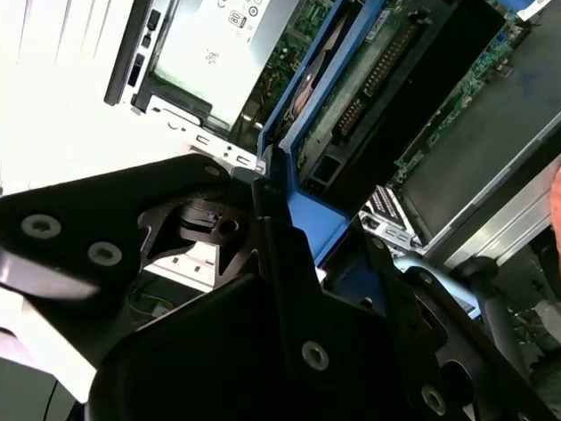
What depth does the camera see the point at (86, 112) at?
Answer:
45.6 centimeters
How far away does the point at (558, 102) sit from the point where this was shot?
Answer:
30.3 centimeters
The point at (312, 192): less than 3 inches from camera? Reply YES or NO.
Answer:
NO
